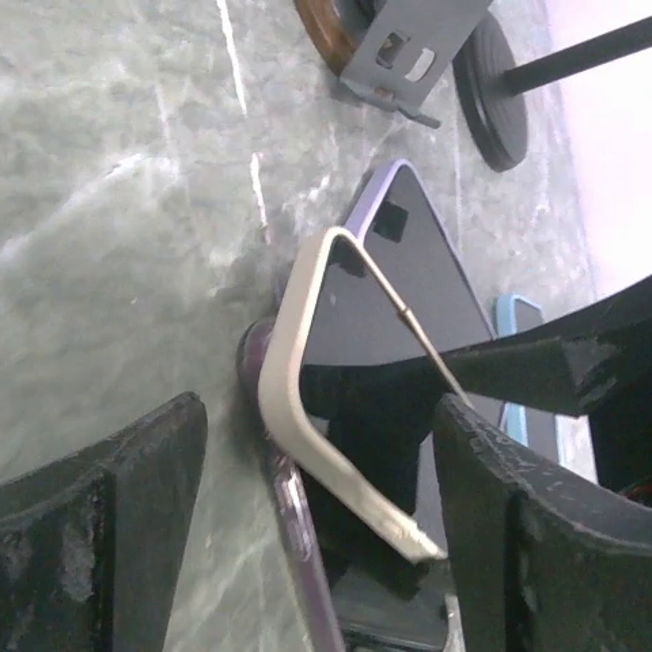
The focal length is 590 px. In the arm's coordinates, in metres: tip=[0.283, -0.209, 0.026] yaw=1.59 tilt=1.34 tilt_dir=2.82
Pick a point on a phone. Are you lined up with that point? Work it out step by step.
Phone: pixel (529, 424)
Spot straight below the gripper: (307, 399)
Gap right in the picture ≈ 0.247 m
Gap up in the picture ≈ 0.019 m, ignoring height (the point only appears below the landing spot because of the viewpoint)
Picture right, in the arm's axes = (cos(yaw), sin(yaw)) = (cos(1.59), sin(1.59)) = (-0.019, 1.000)
Picture up, in the arm's axes = (-sin(yaw), cos(yaw)) = (-1.000, -0.019)
Move = gap right × picture right + gap up × picture up = 0.247 × (-0.019, 1.000) + 0.019 × (-1.000, -0.019) = (-0.024, 0.247) m
Target = tip + move = (0.283, -0.209) + (-0.024, 0.247) = (0.259, 0.038) m
Length of the move = √((-0.024)² + 0.247²) = 0.248 m
Lined up (within 0.02 m)? 0.248 ≥ 0.02, so no
